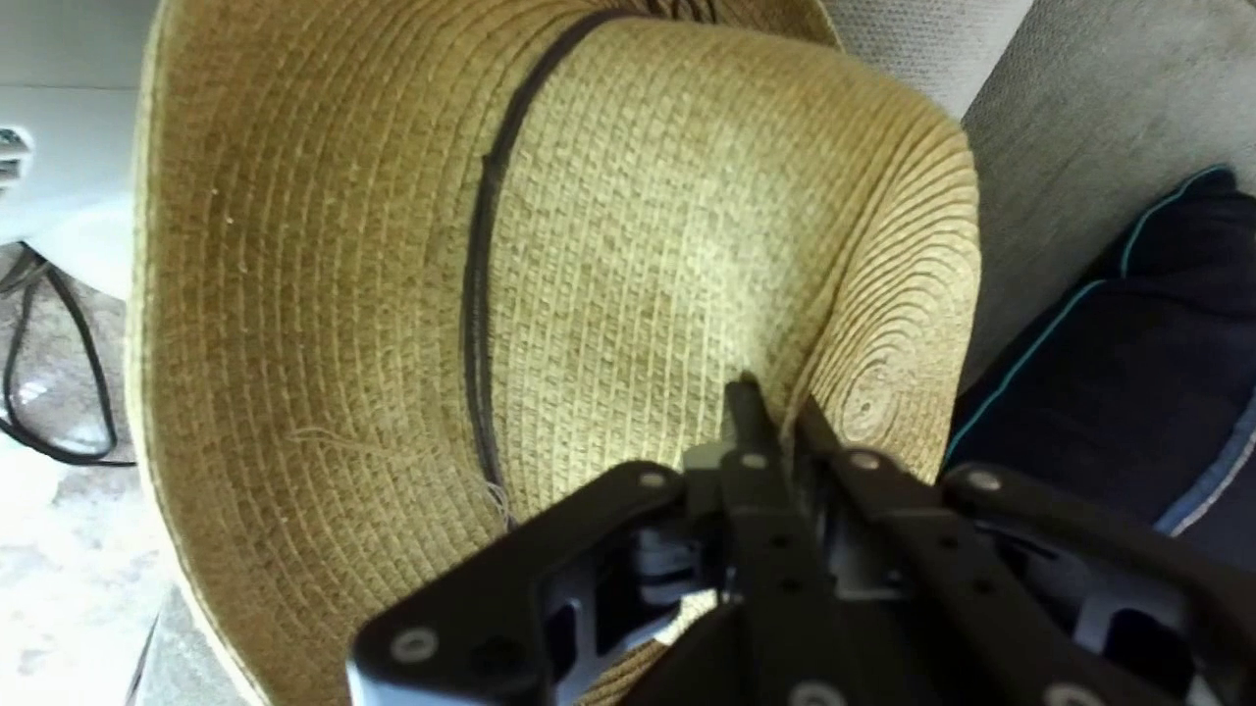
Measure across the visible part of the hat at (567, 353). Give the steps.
True span ~ 18.9 cm
Endpoints: (130, 353), (963, 353)
Apparent span = 963 - 130 = 833 px
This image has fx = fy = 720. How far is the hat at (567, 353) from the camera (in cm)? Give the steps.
Depth = focal length * true span / apparent span = 720 * 18.9 / 833 = 16.3 cm
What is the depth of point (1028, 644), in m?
0.076
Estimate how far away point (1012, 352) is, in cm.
51.8
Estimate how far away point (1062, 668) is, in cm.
7.3
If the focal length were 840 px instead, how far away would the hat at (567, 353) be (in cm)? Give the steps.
Depth = focal length * true span / apparent span = 840 * 18.9 / 833 = 19.1 cm
